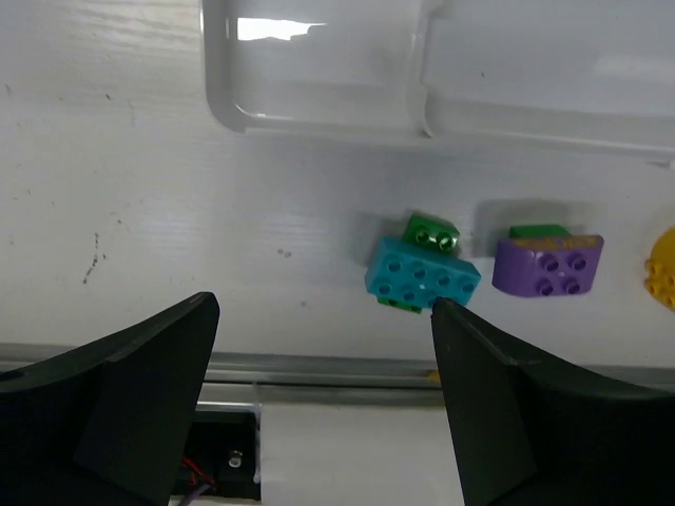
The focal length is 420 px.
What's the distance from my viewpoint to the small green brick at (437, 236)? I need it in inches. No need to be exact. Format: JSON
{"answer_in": 10}
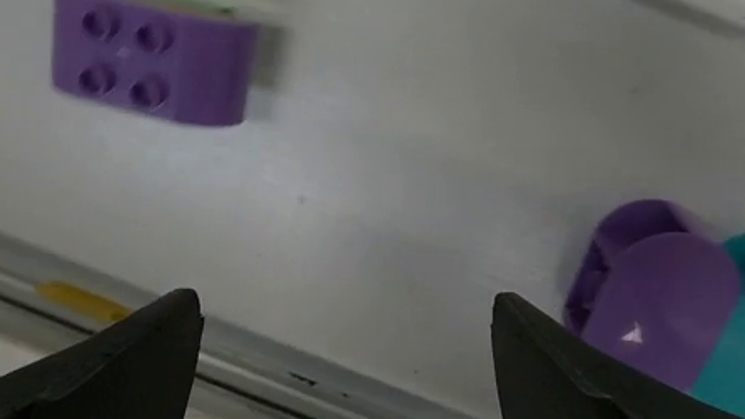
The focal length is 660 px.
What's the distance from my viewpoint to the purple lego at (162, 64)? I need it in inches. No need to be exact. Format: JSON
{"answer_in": 7}
